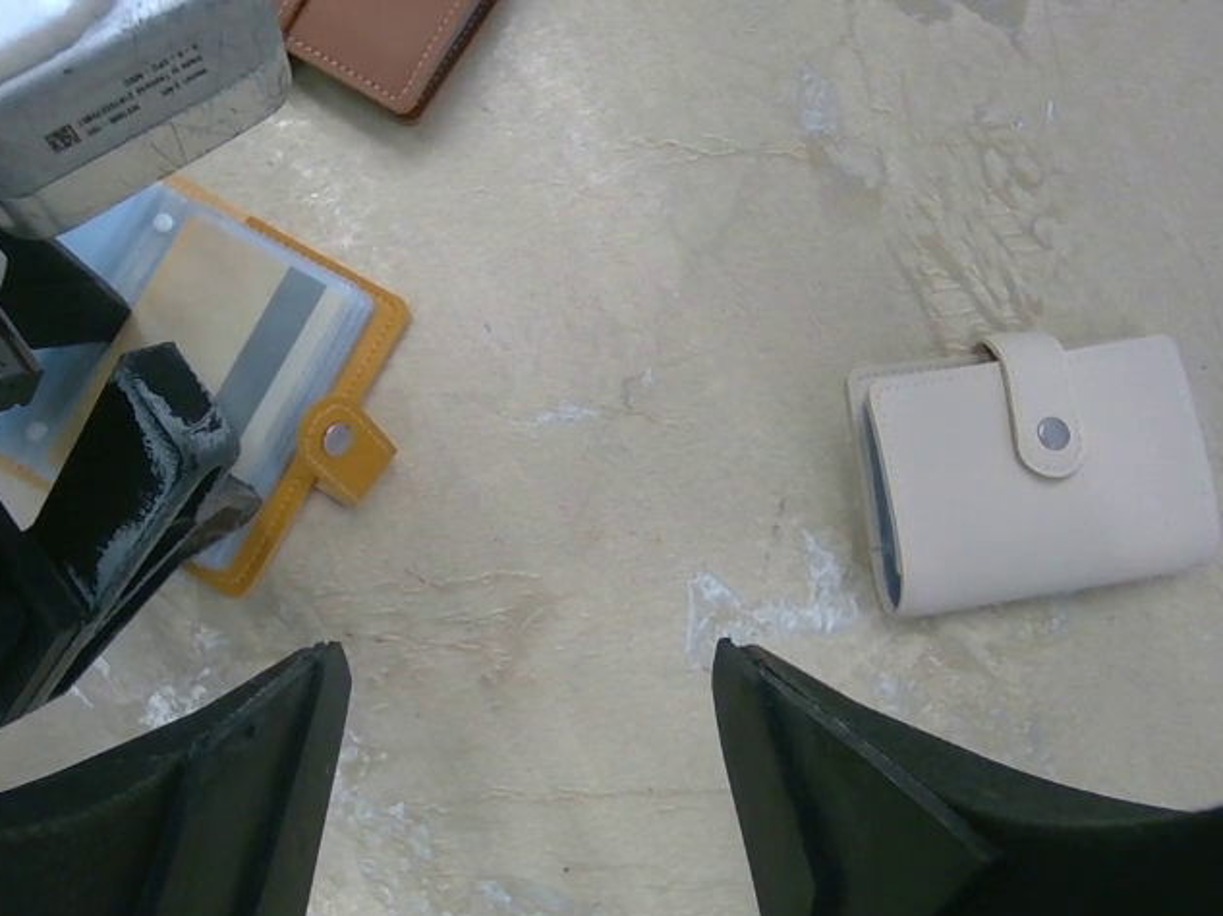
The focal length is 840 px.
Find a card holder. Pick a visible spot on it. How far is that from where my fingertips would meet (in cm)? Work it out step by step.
Where the fingertips would meet: pixel (528, 680), depth ≈ 14.6 cm
Card holder: pixel (1030, 443), depth ≈ 24.8 cm
Ahead = object depth - fingertip depth = 24.8 - 14.6 = 10.2 cm
Right of the fingertips ≈ 14.8 cm
Down from the fingertips ≈ -4.5 cm
Distance = √(ahead² + right² + down²) = √(10.2² + 14.8² + (-4.5)²) = 18.5 cm
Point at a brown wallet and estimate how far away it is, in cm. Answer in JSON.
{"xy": [387, 43], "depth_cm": 24.7}
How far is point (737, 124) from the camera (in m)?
0.275
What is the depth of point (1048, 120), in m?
0.284
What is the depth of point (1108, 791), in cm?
26.9
